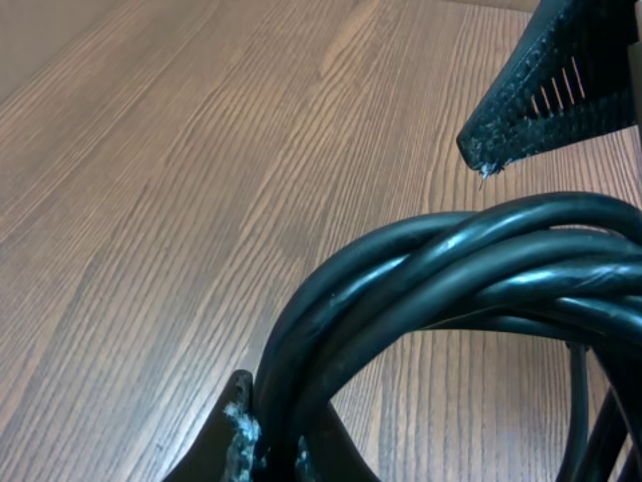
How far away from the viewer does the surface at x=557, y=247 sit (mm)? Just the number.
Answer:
78
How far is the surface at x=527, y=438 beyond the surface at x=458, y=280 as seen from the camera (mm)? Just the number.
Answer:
254
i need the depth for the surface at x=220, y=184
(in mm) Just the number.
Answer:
458
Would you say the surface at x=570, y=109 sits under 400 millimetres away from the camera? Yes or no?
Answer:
yes
